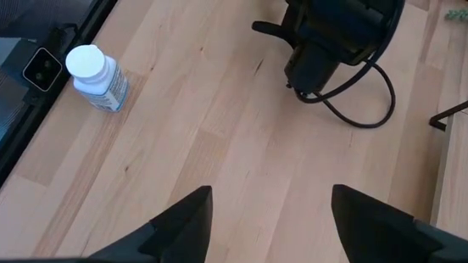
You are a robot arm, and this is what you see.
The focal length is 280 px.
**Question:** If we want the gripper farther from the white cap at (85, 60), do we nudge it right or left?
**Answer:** right

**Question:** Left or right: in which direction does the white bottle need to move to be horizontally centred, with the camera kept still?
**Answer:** right

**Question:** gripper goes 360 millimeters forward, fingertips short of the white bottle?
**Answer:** nope

